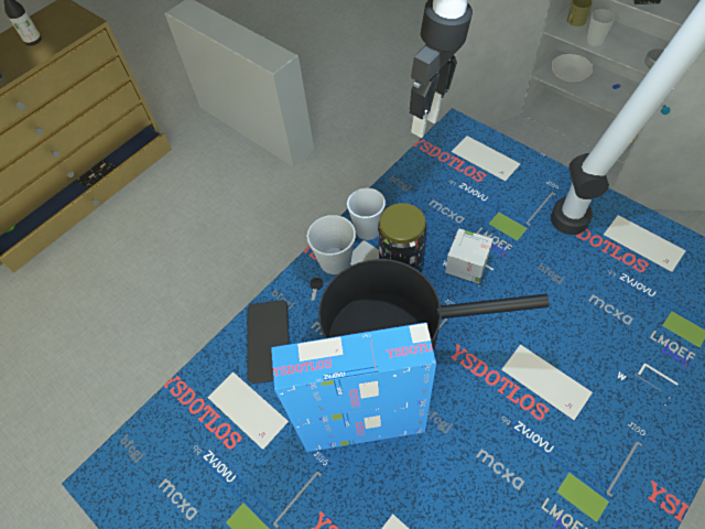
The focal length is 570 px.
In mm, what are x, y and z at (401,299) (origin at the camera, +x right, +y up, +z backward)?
(91, -65, -1054)

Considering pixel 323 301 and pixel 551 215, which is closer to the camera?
pixel 323 301

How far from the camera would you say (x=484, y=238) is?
104.5 centimetres

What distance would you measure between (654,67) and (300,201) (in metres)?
1.71

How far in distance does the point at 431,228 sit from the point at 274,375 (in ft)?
1.85

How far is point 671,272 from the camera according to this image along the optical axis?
3.454 feet

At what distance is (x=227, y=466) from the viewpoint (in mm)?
916

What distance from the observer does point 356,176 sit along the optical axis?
245.0cm

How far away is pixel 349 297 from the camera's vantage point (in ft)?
3.41

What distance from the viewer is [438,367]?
98.3 centimetres

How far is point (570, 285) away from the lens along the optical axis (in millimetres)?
1051

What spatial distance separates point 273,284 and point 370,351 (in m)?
0.45

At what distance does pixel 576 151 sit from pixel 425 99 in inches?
73.67

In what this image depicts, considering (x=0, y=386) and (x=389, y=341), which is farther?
(x=0, y=386)

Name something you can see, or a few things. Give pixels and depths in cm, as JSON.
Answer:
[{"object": "cup", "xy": [366, 207], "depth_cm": 113.0}, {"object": "box", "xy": [356, 386], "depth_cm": 70.1}, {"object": "jar", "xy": [402, 235], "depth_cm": 96.2}]

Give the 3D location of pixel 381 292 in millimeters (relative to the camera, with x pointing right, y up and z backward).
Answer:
(55, -53, -1060)

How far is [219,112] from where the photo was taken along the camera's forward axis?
2630mm
